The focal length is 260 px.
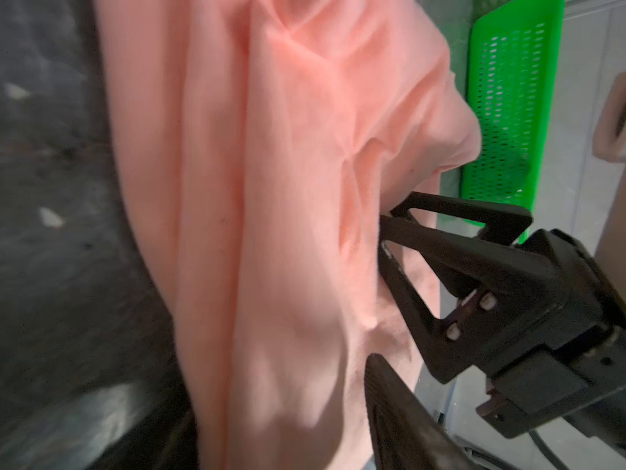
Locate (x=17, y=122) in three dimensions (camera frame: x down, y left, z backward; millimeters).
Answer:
(-21, 60, -48)

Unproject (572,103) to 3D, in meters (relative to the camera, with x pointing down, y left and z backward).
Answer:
(-0.238, -0.501, -0.539)

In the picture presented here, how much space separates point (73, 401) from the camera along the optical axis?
6.3 centimetres

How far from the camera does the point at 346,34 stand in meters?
0.075

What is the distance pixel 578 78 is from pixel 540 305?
0.663 metres

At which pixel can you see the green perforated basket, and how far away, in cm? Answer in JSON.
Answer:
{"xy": [506, 102], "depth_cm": 39.5}

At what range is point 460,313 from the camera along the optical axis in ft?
0.418

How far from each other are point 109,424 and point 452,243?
0.134 metres

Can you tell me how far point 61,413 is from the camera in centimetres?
6.1

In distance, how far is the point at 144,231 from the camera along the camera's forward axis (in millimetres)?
68

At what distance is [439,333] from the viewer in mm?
132

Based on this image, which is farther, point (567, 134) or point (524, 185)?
point (567, 134)

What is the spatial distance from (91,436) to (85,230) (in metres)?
0.052

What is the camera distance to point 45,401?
0.059 m

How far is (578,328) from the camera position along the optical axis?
0.347 ft

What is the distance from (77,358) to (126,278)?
0.020m

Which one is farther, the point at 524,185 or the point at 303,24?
the point at 524,185

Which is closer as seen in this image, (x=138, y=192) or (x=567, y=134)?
(x=138, y=192)
